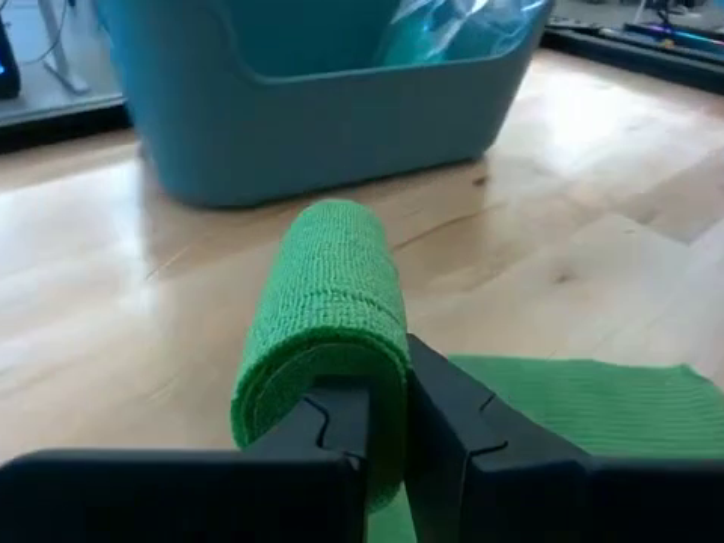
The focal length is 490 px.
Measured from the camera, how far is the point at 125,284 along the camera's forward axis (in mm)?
224

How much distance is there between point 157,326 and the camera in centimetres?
20.5

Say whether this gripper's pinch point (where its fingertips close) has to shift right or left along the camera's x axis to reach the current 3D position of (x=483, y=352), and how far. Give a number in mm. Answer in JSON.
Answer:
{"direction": "right", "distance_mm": 48}

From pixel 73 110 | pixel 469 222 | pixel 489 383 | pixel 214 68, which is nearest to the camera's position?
pixel 489 383

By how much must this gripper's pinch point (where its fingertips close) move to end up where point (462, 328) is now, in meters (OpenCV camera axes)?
(0.042, 0.005, 0.112)

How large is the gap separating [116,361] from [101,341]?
0.048 feet

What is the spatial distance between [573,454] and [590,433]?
0.141 meters

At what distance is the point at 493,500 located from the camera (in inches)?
2.07

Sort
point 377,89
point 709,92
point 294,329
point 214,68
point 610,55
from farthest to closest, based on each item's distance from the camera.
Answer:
point 610,55 > point 709,92 > point 377,89 > point 214,68 > point 294,329

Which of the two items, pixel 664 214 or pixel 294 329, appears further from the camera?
pixel 664 214

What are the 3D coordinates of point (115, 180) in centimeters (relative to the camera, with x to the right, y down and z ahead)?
(-15.7, -5.8, 30.0)

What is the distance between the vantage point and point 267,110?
0.784 ft

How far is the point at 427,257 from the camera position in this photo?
0.262 m

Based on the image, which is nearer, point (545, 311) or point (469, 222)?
point (545, 311)

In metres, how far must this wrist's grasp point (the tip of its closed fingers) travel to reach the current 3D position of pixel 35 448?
0.128

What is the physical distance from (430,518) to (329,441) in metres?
0.024

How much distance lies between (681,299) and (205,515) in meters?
0.276

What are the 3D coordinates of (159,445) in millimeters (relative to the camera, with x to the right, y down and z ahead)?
(-69, 60, 162)

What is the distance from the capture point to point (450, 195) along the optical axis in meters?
0.317

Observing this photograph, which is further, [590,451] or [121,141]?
[121,141]

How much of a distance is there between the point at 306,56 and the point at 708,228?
310 millimetres

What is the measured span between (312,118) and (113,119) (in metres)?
0.189

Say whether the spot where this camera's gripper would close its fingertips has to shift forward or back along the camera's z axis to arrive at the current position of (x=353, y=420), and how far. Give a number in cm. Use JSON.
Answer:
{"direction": "back", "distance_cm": 4.3}

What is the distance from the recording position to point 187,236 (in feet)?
0.851

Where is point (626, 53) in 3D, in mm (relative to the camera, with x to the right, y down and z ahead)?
(306, -253, 585)

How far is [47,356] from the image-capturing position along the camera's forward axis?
18.7cm

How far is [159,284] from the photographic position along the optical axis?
0.226m
